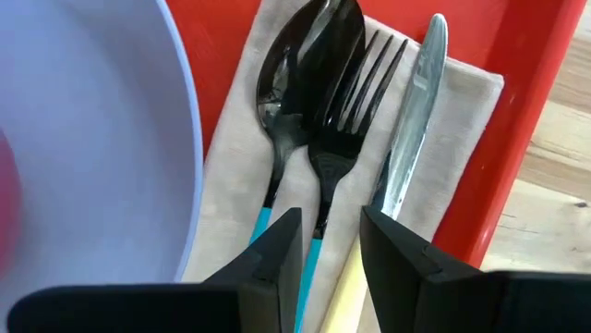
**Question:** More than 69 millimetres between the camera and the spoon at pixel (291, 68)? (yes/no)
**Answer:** Yes.

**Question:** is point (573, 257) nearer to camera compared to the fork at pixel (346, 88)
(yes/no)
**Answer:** No.

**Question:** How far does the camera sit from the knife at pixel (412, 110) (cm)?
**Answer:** Its depth is about 14.0 centimetres.

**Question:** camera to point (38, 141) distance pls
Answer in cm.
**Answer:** I'd say 13.5 centimetres.

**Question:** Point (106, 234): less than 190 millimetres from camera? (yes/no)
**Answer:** Yes.

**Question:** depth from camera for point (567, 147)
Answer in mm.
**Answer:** Around 159 millimetres.

